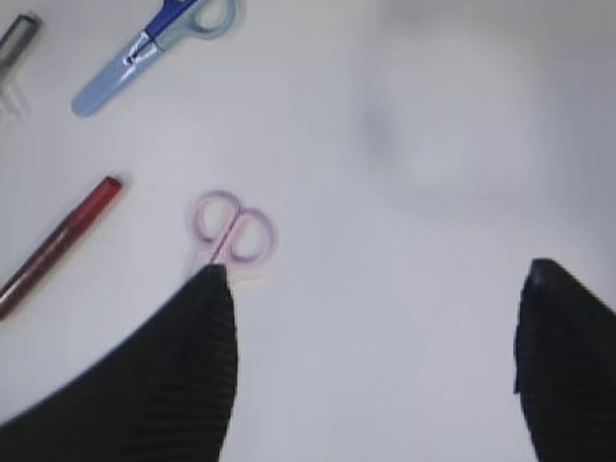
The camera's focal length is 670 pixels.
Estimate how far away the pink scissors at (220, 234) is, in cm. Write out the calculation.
True size ≈ 5.2 cm
Endpoints: (191, 223), (270, 254)
Size in the image = √((270 - 191)² + (254 - 223)²) = 85 px
Distance from the camera = focal length × true size / size in the image = 670 × 5.2 / 85 = 41.0 cm
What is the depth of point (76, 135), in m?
0.420
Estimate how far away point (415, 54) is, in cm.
37.6
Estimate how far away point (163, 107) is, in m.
0.408
